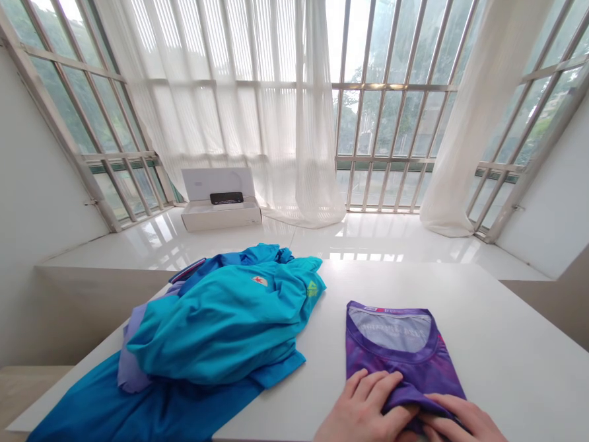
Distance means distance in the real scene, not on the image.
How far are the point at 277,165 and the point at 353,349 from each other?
104.4 cm

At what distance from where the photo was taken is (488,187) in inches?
33.38

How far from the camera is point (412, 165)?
1.09 m

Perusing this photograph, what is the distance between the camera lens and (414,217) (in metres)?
1.14

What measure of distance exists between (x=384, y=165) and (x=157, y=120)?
1.20 m

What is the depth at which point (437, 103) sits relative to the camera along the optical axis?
891mm

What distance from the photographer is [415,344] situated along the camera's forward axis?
36.0 cm

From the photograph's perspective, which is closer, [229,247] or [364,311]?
[364,311]

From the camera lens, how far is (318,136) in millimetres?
997

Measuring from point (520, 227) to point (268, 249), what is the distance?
0.95 meters

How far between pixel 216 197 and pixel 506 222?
1413mm

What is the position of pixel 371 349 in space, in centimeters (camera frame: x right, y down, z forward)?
(13.9, 30.3, 36.1)

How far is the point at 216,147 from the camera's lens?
114.8 cm

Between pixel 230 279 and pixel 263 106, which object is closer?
pixel 230 279

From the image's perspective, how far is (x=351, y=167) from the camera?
1115mm

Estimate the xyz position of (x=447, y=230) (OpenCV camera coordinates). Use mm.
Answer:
(767, 63, 932)

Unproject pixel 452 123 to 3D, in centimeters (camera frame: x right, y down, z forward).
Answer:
(72.8, -59.6, 83.3)

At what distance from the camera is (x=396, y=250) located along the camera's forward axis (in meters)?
1.37

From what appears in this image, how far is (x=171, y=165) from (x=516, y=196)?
5.522 ft

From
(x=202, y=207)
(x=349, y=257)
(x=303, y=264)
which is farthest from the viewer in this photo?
(x=349, y=257)

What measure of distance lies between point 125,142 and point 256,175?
0.65 metres

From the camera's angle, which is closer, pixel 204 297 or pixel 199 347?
pixel 199 347

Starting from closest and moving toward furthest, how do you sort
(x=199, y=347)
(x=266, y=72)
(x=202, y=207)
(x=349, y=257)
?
(x=199, y=347) → (x=266, y=72) → (x=202, y=207) → (x=349, y=257)
